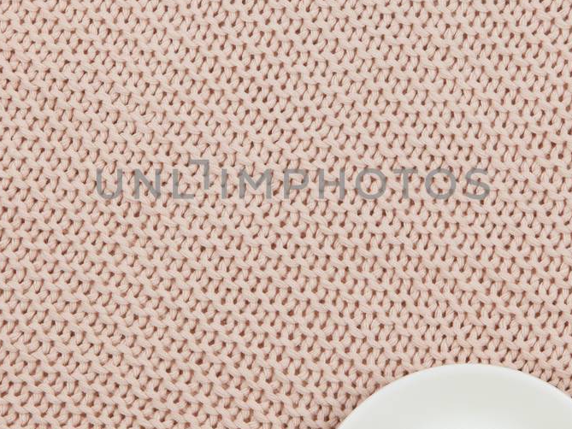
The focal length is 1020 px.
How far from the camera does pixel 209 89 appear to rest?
65cm

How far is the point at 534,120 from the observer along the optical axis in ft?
2.09

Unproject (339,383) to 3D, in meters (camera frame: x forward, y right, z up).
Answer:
(0.64, 0.03, -0.11)

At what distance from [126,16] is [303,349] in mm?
240

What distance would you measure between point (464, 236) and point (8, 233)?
29cm

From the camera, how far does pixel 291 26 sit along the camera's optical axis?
0.64 metres

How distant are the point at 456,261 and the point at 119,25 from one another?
0.26 metres

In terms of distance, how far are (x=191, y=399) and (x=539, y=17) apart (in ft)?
1.07

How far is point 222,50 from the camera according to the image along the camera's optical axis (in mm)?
647

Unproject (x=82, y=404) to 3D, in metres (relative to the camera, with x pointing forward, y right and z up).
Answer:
(0.65, -0.13, -0.12)

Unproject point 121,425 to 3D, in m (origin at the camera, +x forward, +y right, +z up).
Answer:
(0.65, -0.10, -0.13)

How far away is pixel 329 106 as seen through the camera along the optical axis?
64 cm

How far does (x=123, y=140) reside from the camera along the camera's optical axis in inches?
25.6

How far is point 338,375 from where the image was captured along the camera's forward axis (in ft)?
2.11

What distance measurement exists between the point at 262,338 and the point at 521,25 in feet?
0.84

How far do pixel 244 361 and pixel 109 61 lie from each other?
0.21m

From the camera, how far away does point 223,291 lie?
0.65m

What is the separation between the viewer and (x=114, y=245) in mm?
652
